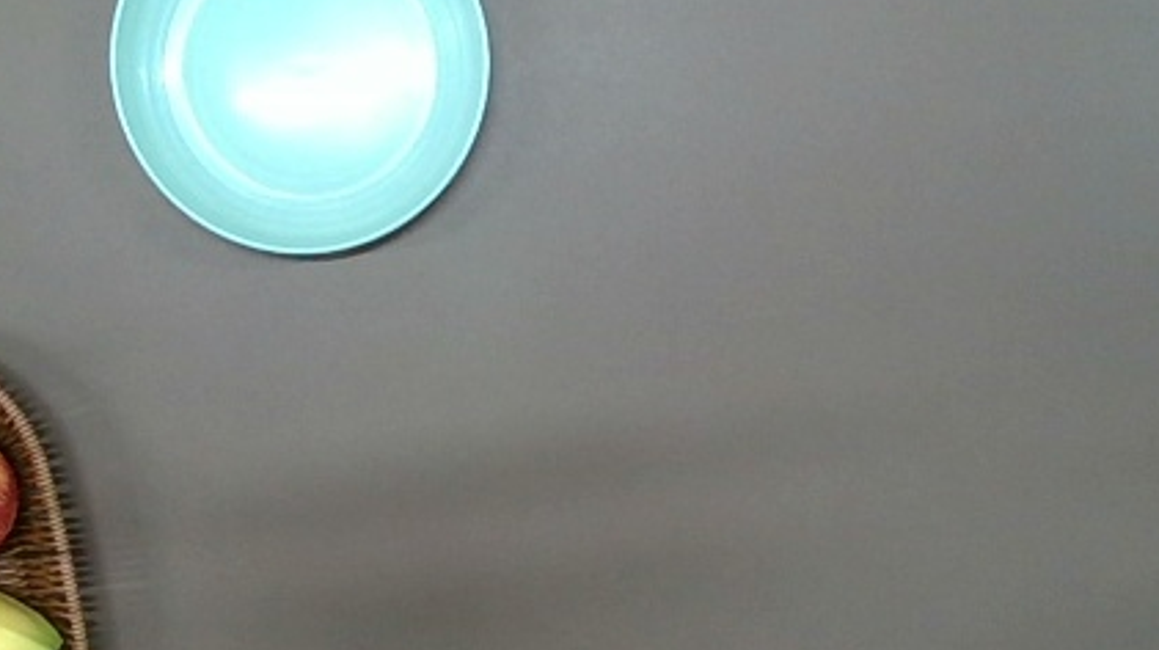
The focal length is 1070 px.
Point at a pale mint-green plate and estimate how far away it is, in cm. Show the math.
Location: (301, 61)
Endpoints: (111, 61), (488, 61)
Span in pixels = 488 - 111 = 377 px
Real span ≈ 19.9 cm
Distance from the camera = focal length · real span / span in pixels = 1070 · 19.9 / 377 = 56.5 cm
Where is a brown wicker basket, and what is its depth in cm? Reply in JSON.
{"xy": [4, 414], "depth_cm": 56.5}
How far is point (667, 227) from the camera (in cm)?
58.5
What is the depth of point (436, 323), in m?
0.591
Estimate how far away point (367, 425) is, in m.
0.596
